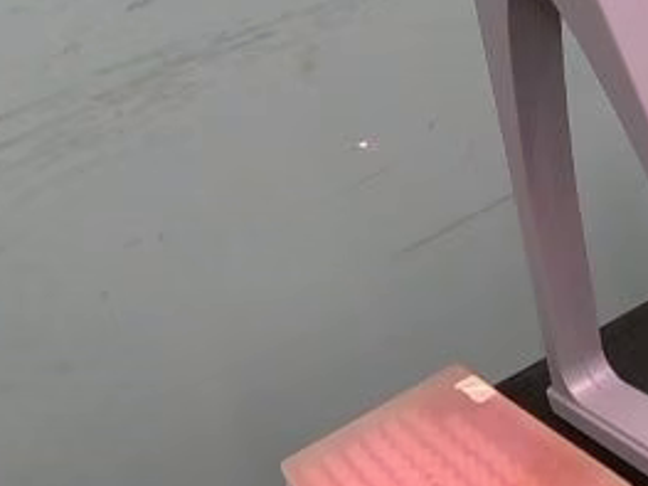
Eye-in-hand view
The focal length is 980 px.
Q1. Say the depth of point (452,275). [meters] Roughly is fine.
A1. 0.75

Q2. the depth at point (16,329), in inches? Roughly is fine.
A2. 27

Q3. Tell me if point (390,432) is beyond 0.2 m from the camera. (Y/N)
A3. Y

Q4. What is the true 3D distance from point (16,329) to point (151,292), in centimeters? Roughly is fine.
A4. 10

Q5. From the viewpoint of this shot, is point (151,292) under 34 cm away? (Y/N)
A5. N

